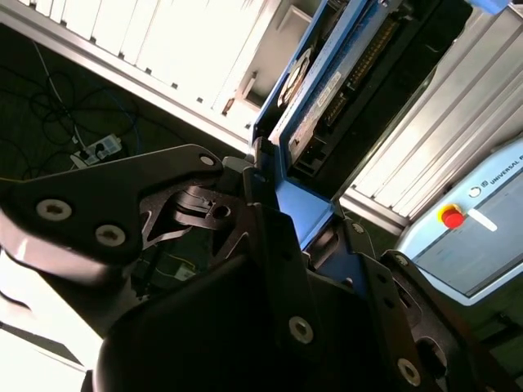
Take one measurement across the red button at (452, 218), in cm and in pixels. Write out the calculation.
Real size ≈ 3.2 cm
Opposite edges: (445, 211), (459, 226)
Apparent size = √((459 - 445)² + (226 - 211)²) = 21 px
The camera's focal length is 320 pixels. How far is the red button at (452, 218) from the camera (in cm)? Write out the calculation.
Depth = focal length × real size / apparent size = 320 × 3.2 / 21 = 48.8 cm
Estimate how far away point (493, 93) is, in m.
0.453
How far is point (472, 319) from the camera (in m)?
1.859
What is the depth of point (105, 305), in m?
0.066
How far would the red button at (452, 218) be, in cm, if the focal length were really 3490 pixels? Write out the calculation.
Depth = focal length × real size / apparent size = 3490 × 3.2 / 21 = 531.8 cm
